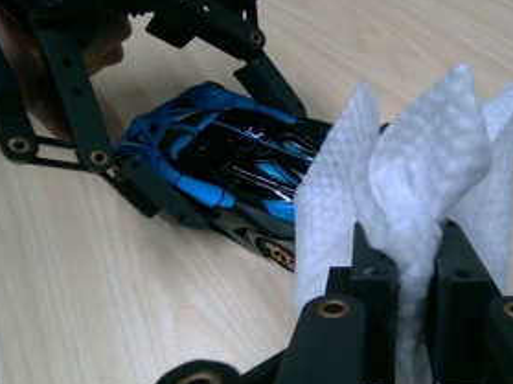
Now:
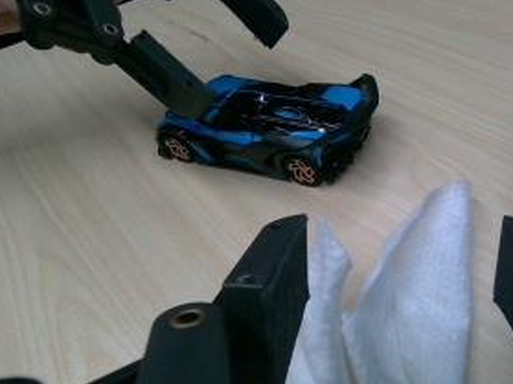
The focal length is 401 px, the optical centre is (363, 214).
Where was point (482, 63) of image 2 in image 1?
out of view
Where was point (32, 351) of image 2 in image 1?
[116, 294]
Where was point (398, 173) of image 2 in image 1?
hidden
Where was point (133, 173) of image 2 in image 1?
hidden
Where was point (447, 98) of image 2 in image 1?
out of view
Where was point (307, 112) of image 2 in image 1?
moved
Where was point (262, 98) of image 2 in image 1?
moved
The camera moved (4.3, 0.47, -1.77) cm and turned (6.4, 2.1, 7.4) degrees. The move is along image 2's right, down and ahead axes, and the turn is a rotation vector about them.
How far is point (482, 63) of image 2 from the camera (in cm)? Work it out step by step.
Same point in image 1: out of view, so can't triangulate
Depth by eye ~ 29.3 cm
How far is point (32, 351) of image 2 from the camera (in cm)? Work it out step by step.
Same point in image 1: (116, 294)
Lens distortion: small
With the camera's turn undone = (116, 294) rotated by (-6.4, -2.1, -7.4) degrees = (102, 379)
Parallax in x = 102 - 32 = 70 px
Pixels from centre = 102 - 363 = -261 px
Depth = (focal length * move right - pixels from centre * move ahead) / parallax = (401 * 4.3 - (-261) * (-1.77)) / 70 = (1724.3 - 461.97) / 70 = 1262.33 / 70 = 18.0 cm
